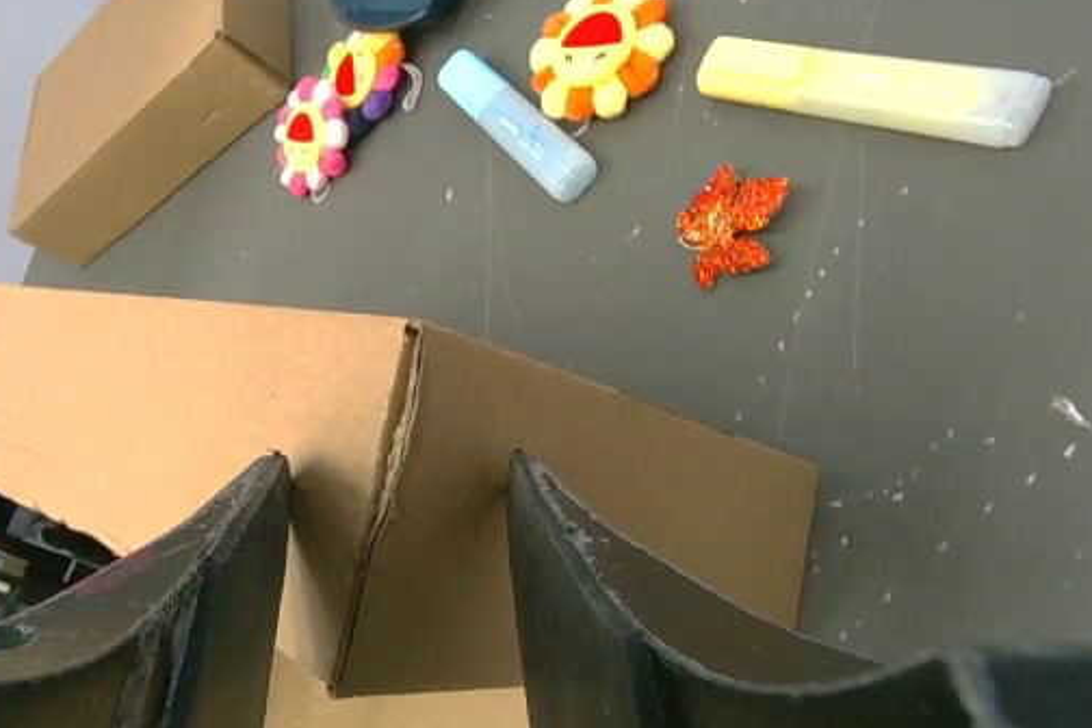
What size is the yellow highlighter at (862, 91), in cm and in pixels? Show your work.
True size ≈ 11.5 cm
Edges: (698, 72), (1040, 113)
Apparent size = sqrt((1040 - 698)^2 + (113 - 72)^2) = 344 px
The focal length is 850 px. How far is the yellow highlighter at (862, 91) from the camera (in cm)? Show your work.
Distance from the camera = focal length * true size / apparent size = 850 * 11.5 / 344 = 28.4 cm
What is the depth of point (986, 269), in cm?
25.2
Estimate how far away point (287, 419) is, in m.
0.15
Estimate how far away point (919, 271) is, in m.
0.26
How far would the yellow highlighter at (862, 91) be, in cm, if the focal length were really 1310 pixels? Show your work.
Distance from the camera = focal length * true size / apparent size = 1310 * 11.5 / 344 = 43.8 cm
